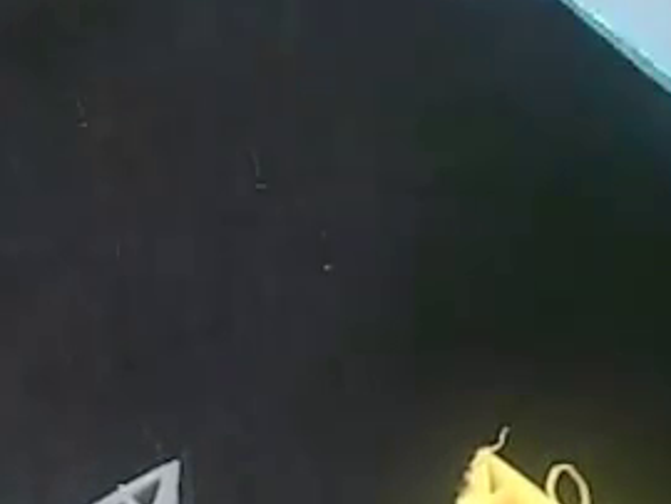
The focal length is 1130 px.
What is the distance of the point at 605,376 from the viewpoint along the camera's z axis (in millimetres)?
197

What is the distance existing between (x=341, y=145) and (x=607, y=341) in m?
0.058

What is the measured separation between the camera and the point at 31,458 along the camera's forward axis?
0.190m

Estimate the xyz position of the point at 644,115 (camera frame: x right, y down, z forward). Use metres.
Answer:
(0.054, -0.024, 0.203)

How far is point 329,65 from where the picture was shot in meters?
0.202

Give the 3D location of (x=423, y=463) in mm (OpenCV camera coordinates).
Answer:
(15, 36, 193)

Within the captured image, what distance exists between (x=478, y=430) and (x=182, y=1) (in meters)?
0.091

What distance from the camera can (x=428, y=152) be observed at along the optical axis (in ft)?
0.658

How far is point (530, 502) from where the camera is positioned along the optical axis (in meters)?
0.121

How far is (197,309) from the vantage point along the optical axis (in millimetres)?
195

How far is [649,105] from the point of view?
0.204 meters

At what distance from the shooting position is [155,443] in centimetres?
19.1

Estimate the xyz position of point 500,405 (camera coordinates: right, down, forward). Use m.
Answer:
(0.029, 0.027, 0.195)

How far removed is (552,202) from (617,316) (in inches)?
0.90

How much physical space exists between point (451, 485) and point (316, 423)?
0.026m

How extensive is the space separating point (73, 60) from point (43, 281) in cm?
3.9

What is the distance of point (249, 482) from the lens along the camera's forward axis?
191 millimetres
